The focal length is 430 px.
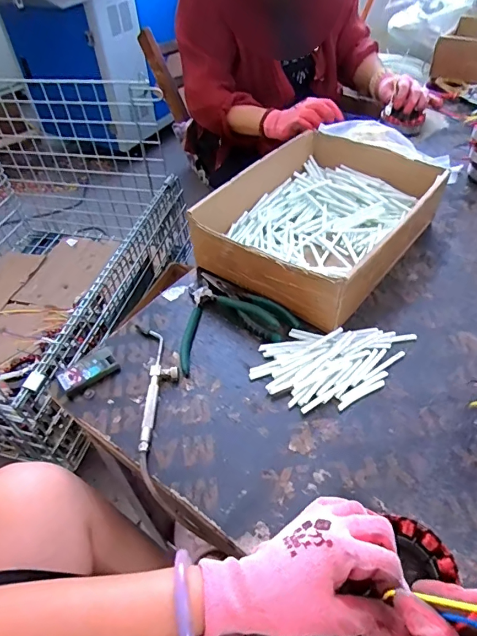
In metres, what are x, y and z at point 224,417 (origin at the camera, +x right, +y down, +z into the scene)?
(-0.015, 0.107, 0.467)

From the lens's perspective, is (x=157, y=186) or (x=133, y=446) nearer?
(x=133, y=446)

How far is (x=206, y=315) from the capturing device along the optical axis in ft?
1.854

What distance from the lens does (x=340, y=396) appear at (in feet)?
1.550

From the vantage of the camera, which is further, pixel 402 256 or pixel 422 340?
pixel 402 256

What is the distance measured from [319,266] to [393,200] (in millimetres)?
172

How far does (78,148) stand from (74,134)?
1.70 inches

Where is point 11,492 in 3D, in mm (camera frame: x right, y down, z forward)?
(-213, 164, 401)

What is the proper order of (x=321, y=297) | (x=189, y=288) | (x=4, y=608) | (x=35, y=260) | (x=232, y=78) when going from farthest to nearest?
(x=35, y=260)
(x=232, y=78)
(x=189, y=288)
(x=321, y=297)
(x=4, y=608)

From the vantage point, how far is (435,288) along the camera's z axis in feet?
1.934

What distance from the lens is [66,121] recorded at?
3.834 ft

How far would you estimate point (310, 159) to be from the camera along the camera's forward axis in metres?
0.743

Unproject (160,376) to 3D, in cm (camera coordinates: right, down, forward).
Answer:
(-9.0, 6.8, 49.5)

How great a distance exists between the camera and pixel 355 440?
0.442 metres

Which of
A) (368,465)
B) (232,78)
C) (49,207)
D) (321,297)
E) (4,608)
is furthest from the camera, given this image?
(49,207)

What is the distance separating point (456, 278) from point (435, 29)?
38.92 inches

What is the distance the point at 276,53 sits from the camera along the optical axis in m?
0.952

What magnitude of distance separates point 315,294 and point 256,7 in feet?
2.433

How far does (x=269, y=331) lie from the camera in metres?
0.531

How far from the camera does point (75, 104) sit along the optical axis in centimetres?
112.6

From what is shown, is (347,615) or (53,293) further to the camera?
(53,293)

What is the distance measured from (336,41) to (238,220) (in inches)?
25.78

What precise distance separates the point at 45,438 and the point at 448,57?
4.117ft
